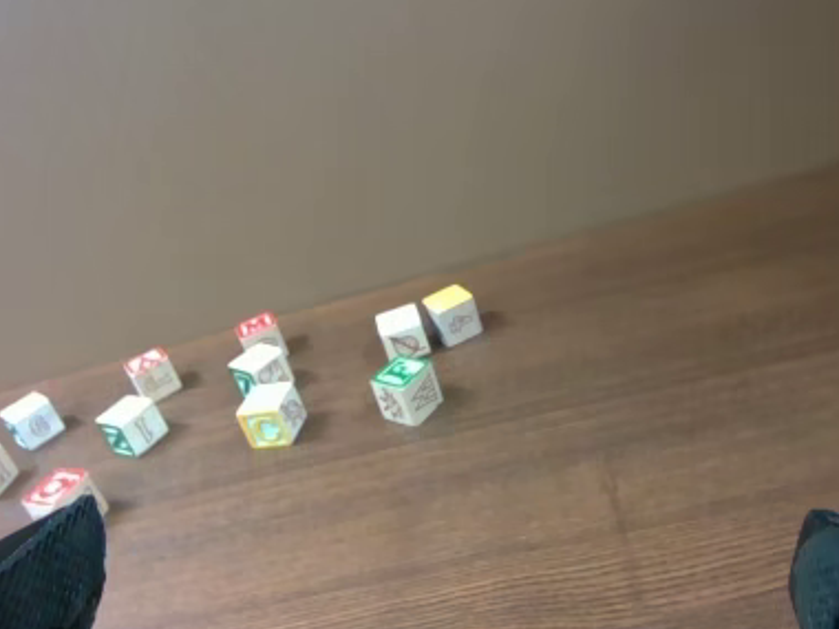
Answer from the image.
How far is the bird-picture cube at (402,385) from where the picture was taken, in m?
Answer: It's about 0.435 m away.
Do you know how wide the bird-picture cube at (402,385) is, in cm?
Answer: The bird-picture cube at (402,385): about 3.7 cm.
